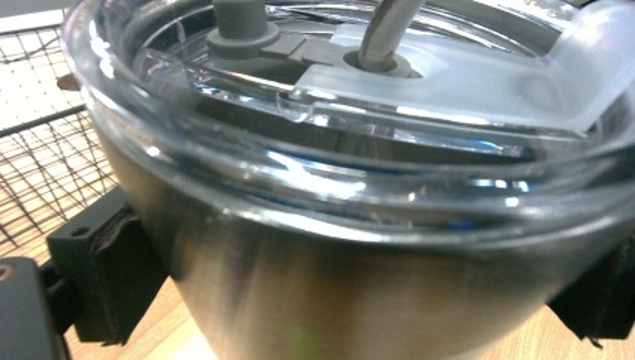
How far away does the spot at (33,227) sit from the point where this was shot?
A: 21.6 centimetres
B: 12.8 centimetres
A
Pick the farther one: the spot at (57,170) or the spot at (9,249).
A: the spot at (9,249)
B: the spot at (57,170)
B
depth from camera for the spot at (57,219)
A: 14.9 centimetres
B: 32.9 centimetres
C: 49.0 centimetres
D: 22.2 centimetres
D
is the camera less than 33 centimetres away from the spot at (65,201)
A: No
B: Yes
B
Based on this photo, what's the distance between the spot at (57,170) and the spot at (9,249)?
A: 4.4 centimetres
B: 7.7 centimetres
B
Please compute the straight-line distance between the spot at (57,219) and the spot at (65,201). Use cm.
1.8 centimetres
